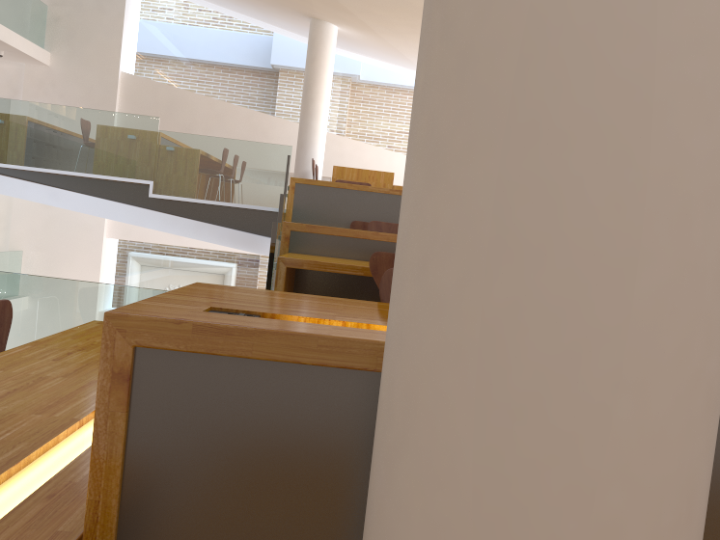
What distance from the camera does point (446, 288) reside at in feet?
3.13

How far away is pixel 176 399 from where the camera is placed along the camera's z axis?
1.35 m

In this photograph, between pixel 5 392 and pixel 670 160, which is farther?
pixel 5 392

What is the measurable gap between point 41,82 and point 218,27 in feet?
10.2

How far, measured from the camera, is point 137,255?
15.2 meters

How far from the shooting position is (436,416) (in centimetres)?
95

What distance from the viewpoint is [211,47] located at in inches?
591

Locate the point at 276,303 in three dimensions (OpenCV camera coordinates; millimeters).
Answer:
(-172, 69, 1775)

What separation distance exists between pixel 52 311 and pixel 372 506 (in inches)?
132

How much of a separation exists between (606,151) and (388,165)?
14.1m

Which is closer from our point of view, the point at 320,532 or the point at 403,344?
the point at 403,344

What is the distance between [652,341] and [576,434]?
0.42 feet

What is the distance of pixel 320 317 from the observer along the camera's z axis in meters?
1.59

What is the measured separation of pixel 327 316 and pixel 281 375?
0.94 feet

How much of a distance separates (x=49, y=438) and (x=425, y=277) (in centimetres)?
131

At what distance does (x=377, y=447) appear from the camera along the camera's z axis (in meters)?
1.07

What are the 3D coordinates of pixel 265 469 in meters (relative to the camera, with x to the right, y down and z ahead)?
(-0.15, 0.32, 1.36)

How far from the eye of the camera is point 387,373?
1056 mm

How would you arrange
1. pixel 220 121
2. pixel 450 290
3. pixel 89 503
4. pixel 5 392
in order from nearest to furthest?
1. pixel 450 290
2. pixel 89 503
3. pixel 5 392
4. pixel 220 121

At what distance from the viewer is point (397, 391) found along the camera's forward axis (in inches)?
40.1

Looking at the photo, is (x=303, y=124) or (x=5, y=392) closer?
(x=5, y=392)

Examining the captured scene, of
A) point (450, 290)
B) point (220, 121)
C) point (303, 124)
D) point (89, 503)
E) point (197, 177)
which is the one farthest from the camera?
point (220, 121)

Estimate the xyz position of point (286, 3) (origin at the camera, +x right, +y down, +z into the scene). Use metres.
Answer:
(-1.07, -3.88, 12.58)
